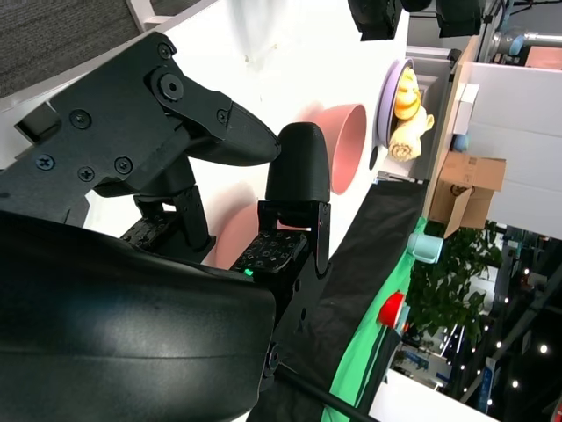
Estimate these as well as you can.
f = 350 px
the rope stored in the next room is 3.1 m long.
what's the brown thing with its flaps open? a cardboard box
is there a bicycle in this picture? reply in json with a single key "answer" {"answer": "no"}
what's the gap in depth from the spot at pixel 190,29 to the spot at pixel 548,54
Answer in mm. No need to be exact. 1922
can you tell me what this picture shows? a black robot gripper reaches over a white table with pink dishware and a purple-rimmed container, with a cardboard box, a green cloth and some plants further back.
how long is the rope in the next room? the rope is 3.1 m long.
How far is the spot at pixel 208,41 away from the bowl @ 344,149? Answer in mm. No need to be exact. 274
